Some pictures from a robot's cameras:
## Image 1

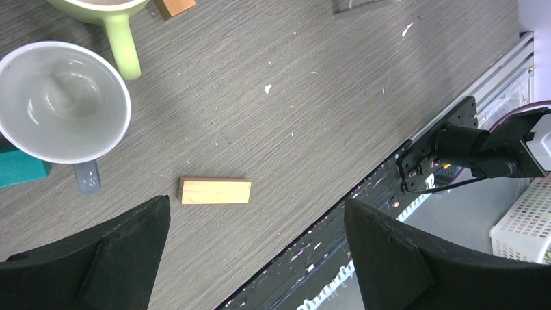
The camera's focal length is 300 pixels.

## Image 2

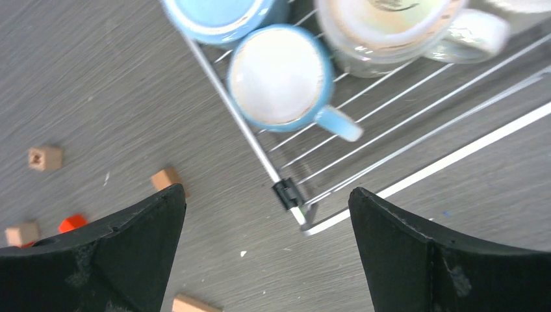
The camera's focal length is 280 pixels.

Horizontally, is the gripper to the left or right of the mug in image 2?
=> left
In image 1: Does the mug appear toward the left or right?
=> left
